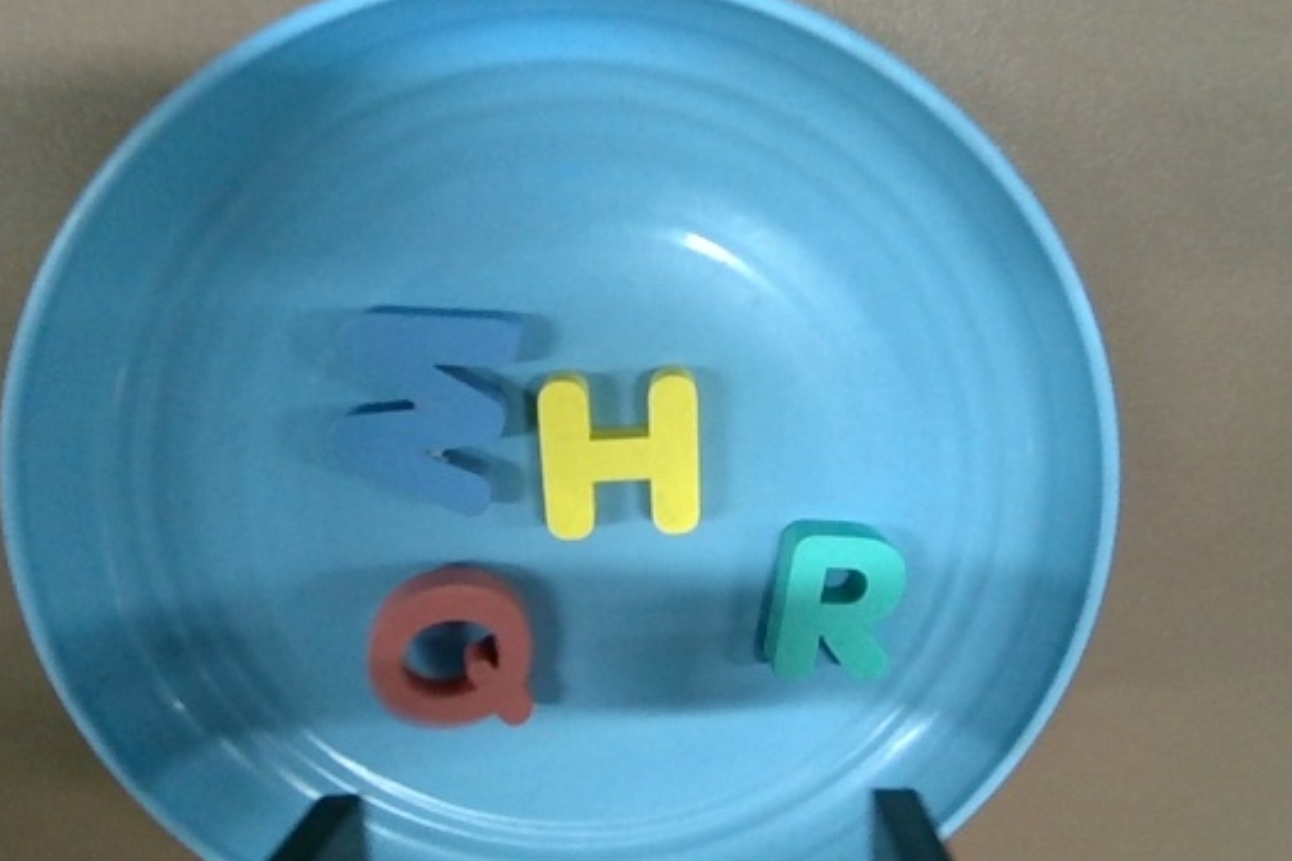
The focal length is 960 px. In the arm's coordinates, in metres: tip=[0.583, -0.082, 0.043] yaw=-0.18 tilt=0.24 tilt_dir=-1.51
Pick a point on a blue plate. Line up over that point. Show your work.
Blue plate: at (659, 164)
Going straight down, the gripper lands at: (618, 680)
Offset right in the picture ≈ 0.010 m
Offset up in the picture ≈ 0.105 m
Picture right, in the arm's axes = (cos(yaw), sin(yaw)) = (cos(-0.18), sin(-0.18)) = (0.984, -0.179)
Picture up, in the arm's axes = (-sin(yaw), cos(yaw)) = (0.179, 0.984)
Move = offset right * picture right + offset up * picture up = 0.010 * (0.984, -0.179) + 0.105 * (0.179, 0.984) = (0.029, 0.102) m
Goal = tip + move = (0.583, -0.082) + (0.029, 0.102) = (0.612, 0.020) m
Length of the move = sqrt(0.029^2 + 0.102^2) = 0.106 m
Lined up to begin with (within 0.02 m)? 0.106 >= 0.02, so no
